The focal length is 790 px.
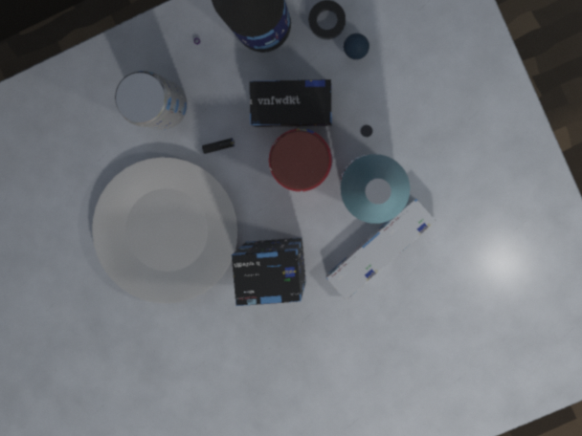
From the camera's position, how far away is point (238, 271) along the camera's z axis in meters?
1.078

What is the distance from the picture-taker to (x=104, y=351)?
1276mm

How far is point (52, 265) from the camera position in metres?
1.270

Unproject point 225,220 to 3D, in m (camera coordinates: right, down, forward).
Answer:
(-0.103, 0.004, 1.233)

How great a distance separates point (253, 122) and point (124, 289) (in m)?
0.339

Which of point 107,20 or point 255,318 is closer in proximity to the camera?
point 255,318

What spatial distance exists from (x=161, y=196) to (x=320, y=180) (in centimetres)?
29.4

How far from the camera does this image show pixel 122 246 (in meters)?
1.253

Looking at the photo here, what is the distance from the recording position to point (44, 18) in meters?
1.850

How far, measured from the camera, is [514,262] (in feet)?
4.018

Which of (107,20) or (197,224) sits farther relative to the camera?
(107,20)

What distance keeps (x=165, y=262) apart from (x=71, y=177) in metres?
0.203

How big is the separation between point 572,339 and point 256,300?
0.516m

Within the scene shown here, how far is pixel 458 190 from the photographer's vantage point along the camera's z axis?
122.2 centimetres

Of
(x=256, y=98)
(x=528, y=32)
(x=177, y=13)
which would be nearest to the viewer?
(x=256, y=98)

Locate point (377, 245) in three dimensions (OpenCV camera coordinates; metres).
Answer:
(0.132, 0.042, 1.199)

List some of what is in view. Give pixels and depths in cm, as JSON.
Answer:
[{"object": "box", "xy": [380, 249], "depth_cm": 119.9}, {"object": "jar", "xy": [150, 100], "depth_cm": 109.6}, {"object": "plate", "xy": [165, 230], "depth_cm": 125.1}]

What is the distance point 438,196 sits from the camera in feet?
4.017
